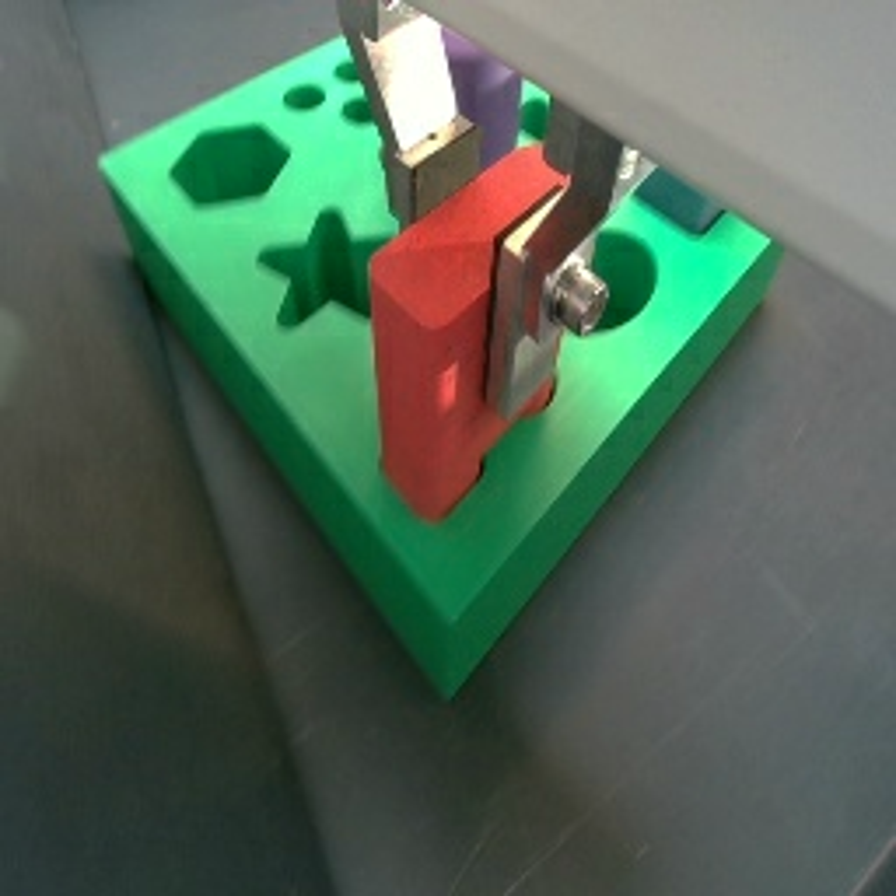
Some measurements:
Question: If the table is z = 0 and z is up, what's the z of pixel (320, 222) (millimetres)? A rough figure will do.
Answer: It's 47 mm up.

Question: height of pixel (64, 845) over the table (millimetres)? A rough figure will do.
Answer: It's 55 mm up.

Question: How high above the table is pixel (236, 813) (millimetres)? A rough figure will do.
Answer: Its height is 23 mm.

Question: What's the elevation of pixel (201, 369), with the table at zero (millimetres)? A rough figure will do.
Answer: Its height is 0 mm.

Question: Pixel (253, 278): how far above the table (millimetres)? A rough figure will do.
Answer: It's 50 mm up.

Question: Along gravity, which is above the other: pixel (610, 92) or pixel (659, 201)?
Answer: Pixel (610, 92) is higher.

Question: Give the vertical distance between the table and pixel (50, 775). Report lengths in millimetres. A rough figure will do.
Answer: Its height is 56 mm.

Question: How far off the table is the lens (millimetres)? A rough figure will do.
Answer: It's 186 mm up.

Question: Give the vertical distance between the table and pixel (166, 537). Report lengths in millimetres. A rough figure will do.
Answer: It's 24 mm up.

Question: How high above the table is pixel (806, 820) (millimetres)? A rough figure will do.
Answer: Its height is 0 mm.

